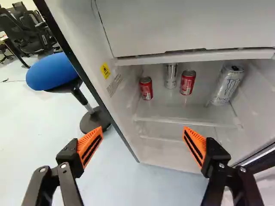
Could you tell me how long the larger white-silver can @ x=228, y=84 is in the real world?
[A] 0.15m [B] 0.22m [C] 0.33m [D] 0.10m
[A]
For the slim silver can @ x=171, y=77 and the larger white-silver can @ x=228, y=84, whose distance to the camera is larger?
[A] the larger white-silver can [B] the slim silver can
[B]
